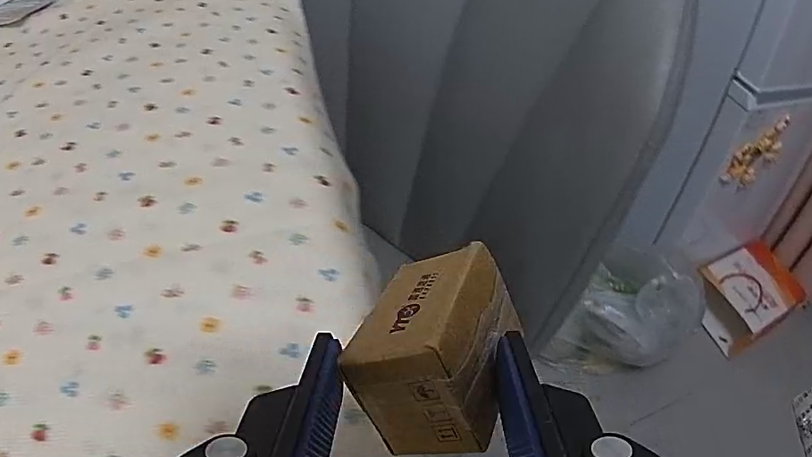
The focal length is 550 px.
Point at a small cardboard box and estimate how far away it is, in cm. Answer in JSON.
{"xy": [430, 353], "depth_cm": 10.2}
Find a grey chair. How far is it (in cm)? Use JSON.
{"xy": [506, 40], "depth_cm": 47.2}
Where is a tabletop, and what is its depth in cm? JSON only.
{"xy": [59, 219], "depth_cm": 23.0}
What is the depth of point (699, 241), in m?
1.050
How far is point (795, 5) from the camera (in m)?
0.655
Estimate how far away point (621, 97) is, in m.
0.358
